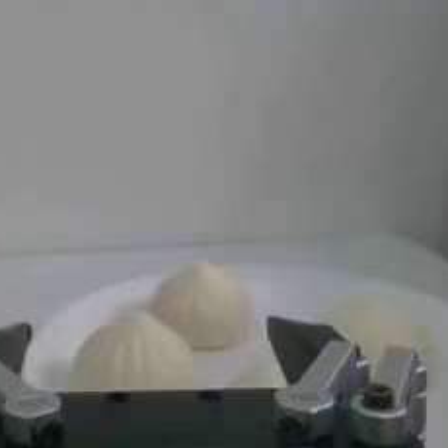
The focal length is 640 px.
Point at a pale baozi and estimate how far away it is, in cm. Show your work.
Pixel: (201, 302)
Edge pixels: (171, 275), (246, 338)
Span in pixels = √((246 - 171)² + (338 - 275)²) = 98 px
Actual span ≈ 7.3 cm
Distance = focal length · actual span / span in pixels = 640 · 7.3 / 98 = 47.7 cm
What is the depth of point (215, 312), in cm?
47.2
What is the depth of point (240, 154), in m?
0.735
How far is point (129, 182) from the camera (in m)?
0.727
